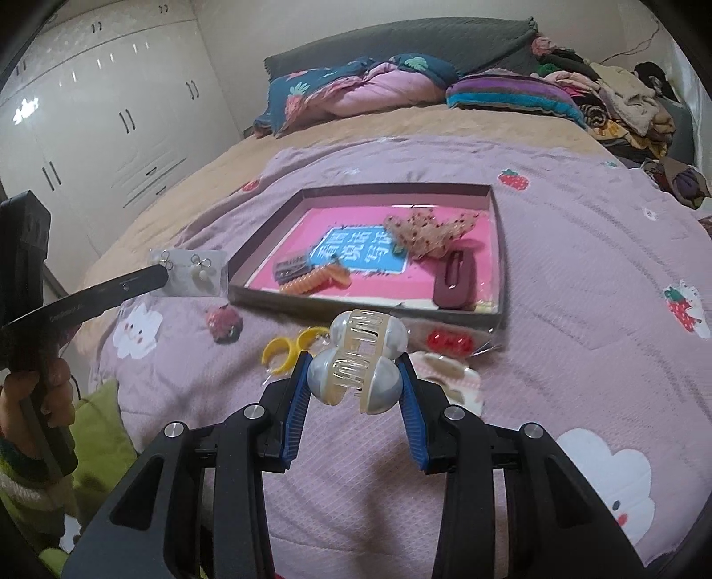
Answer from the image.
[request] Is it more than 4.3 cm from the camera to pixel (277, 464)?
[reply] yes
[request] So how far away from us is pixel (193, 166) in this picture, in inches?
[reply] 79.9 in
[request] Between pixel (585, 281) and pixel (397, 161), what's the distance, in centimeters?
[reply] 42.5 cm
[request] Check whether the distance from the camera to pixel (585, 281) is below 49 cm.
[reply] yes
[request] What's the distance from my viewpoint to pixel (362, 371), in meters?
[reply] 0.098 m
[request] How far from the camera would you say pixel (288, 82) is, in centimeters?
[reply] 109.7 cm
